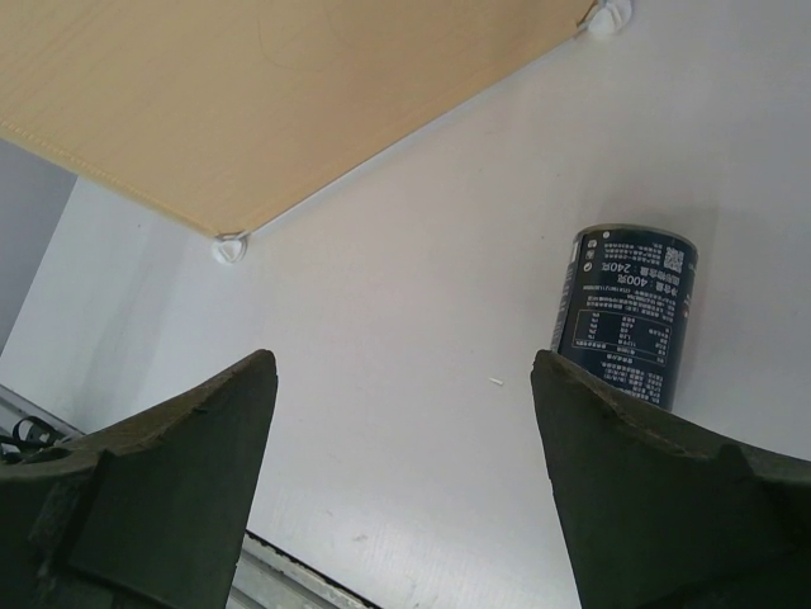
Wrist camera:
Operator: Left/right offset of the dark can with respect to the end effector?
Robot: 0.119 m to the right
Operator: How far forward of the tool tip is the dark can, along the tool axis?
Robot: roughly 0.082 m
